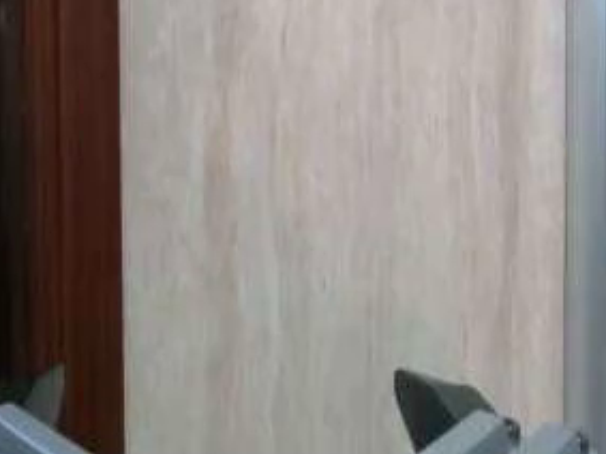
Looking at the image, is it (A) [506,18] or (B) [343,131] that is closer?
(B) [343,131]

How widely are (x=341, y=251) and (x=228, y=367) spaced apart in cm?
12.4

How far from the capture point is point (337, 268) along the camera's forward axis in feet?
1.955

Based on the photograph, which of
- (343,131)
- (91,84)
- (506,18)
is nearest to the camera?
(91,84)

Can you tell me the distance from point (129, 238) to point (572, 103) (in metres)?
0.480

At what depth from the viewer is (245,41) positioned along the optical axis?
0.534m

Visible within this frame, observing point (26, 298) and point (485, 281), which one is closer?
point (26, 298)

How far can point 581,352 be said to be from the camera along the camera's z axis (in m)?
0.754

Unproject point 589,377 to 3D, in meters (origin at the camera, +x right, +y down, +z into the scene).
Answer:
(0.279, 0.110, 0.751)

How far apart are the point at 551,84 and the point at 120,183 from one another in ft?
1.508

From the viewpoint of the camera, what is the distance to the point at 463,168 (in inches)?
26.47

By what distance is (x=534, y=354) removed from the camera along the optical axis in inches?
29.21

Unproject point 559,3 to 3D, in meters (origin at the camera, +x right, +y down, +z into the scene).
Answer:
(0.255, -0.171, 0.737)

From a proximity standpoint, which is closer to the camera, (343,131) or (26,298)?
(26,298)

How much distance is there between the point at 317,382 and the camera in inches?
23.34

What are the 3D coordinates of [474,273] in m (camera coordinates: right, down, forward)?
(0.156, 0.031, 0.687)

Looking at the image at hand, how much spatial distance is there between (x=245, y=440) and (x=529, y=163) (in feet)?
1.176

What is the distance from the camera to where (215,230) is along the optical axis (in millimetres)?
529

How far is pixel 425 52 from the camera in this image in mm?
638

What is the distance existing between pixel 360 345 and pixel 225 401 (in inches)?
5.20

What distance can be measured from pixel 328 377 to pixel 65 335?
233 mm

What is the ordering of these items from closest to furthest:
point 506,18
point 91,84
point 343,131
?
1. point 91,84
2. point 343,131
3. point 506,18

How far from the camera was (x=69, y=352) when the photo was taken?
45.8 cm
